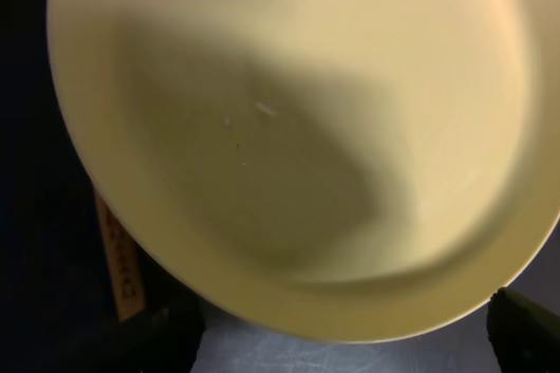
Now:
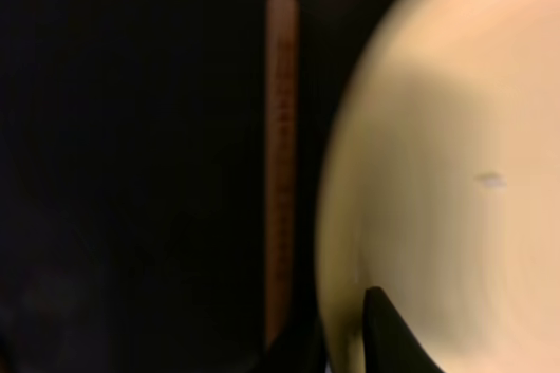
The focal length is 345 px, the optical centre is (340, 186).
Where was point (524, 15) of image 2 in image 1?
[302, 37]
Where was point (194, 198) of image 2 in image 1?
[29, 246]
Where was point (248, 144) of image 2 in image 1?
[74, 187]
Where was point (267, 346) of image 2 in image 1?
on the gripper
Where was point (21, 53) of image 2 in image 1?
out of view
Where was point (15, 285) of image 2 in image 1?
out of view
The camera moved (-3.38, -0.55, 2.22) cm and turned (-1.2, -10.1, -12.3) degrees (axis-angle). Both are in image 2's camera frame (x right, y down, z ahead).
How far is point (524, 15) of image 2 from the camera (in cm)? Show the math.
Same point in image 1: (302, 37)
Lens distortion: small
Corrected for the turn = (302, 37) rotated by (1.2, 10.1, 12.3) degrees = (396, 30)
Disparity in x = 396 - 524 = -128 px
Pixels from centre = 396 - 340 = 56 px
Depth = (focal length * move right - pixels from centre * move ahead) / disparity = (345 * (-3.38) - 56 * 2.22) / (-128) = (-1166.1 - 124.32) / (-128) = -1290.42 / (-128) = 10.1 cm
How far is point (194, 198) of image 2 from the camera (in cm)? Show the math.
Same point in image 1: (29, 246)
Lens distortion: small
Corrected for the turn = (29, 246) rotated by (1.2, 10.1, 12.3) degrees = (121, 179)
Disparity in x = 121 - 194 = -73 px
Pixels from centre = 121 - 340 = -219 px
Depth = (focal length * move right - pixels from centre * move ahead) / disparity = (345 * (-3.38) - (-219) * 2.22) / (-73) = (-1166.1 - (-486.18)) / (-73) = -679.92 / (-73) = 9.3 cm
